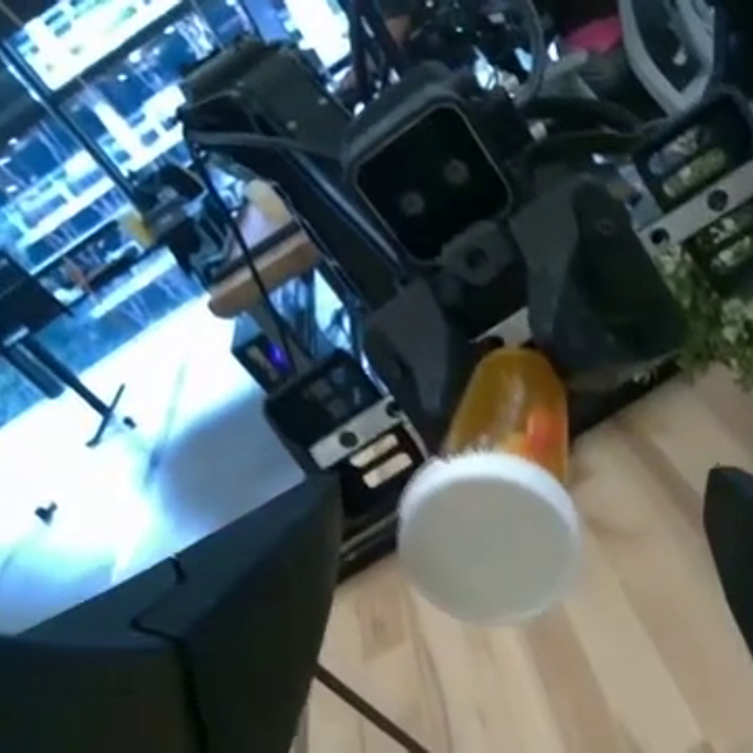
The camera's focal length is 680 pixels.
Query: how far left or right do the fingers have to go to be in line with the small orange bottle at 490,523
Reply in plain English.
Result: 0.2 in left, roughly.
